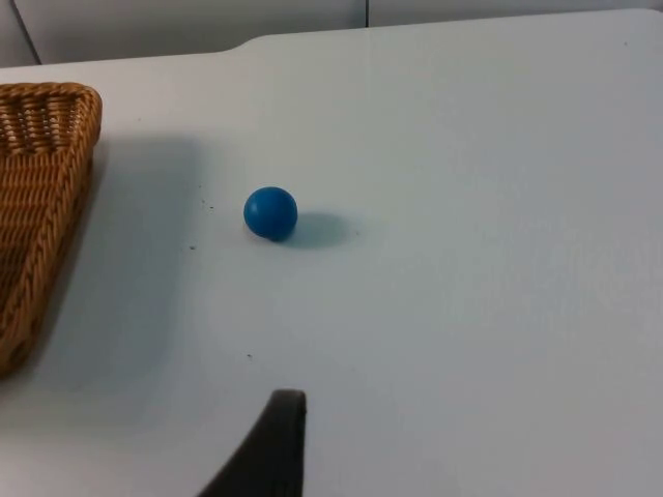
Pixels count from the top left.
Give an estimate of the distance between the ball at (270, 213) and the basket at (41, 187). [inches]

8

Where along the depth axis is the ball at (270, 213), counting from the camera, in inches?

19

depth from camera for the basket at (41, 187)
[inches]

22

